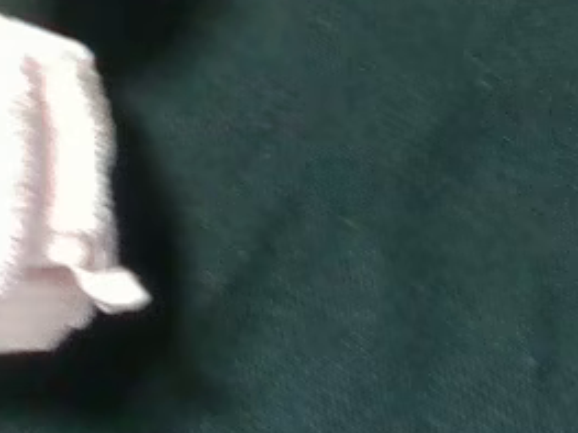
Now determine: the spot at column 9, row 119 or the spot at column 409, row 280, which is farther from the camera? spot at column 409, row 280
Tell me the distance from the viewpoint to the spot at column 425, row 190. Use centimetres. 37.5
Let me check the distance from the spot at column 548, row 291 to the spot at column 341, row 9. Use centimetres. 9.8
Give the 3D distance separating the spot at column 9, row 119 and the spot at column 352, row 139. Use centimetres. 10.1
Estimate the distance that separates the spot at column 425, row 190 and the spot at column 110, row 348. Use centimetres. 9.7
